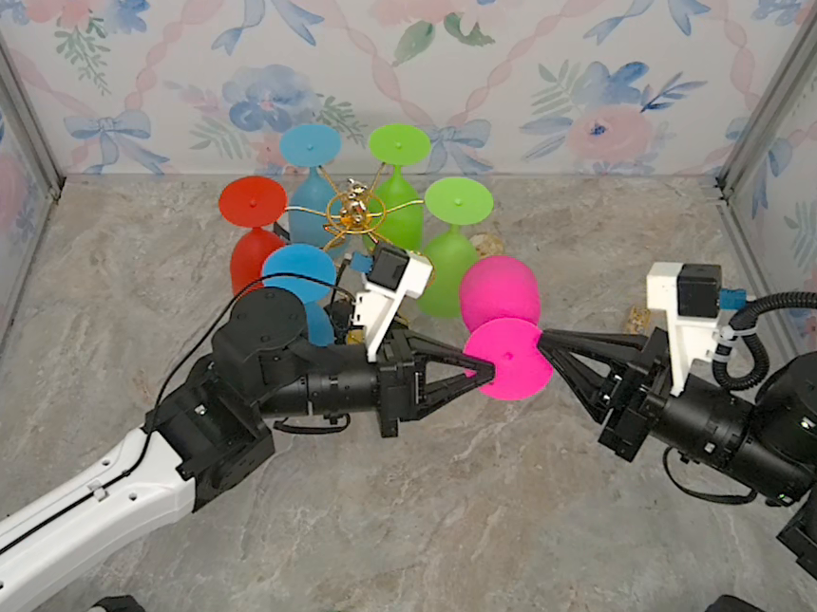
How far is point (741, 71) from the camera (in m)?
1.098
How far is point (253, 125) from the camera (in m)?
1.185
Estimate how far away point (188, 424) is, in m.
0.543
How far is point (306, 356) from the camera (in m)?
0.513
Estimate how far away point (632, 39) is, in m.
1.059
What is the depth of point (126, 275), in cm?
110.6
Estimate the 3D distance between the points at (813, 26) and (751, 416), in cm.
77.7
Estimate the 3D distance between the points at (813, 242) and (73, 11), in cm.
114.3
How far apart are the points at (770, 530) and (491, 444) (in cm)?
34.5
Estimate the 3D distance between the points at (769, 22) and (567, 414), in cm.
64.5
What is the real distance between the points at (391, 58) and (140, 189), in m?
0.485
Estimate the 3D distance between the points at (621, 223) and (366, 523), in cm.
65.1
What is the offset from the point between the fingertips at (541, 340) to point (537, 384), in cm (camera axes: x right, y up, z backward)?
0.0, -3.9, -1.3
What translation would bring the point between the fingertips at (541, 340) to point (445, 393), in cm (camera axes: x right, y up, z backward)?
-7.8, -4.7, -1.5
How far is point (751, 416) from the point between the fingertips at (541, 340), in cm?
15.8
